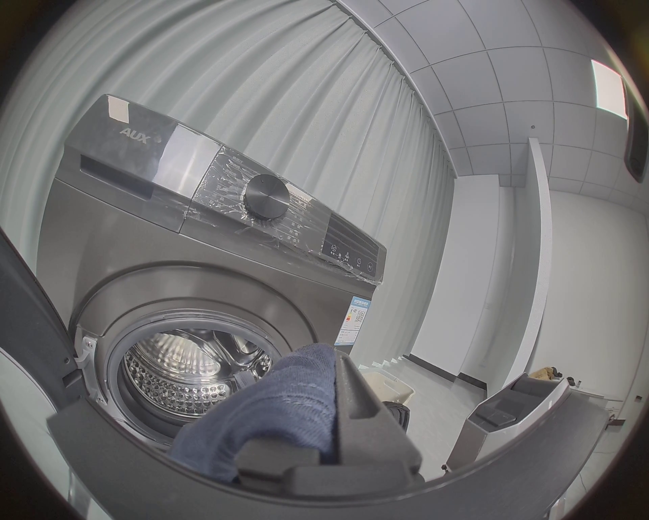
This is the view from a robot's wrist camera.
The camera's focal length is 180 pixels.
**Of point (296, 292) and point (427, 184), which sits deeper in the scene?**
point (427, 184)

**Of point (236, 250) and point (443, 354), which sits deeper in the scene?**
point (443, 354)

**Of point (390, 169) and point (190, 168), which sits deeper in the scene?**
point (390, 169)

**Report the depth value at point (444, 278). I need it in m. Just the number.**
2.06

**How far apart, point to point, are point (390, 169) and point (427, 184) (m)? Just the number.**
0.75

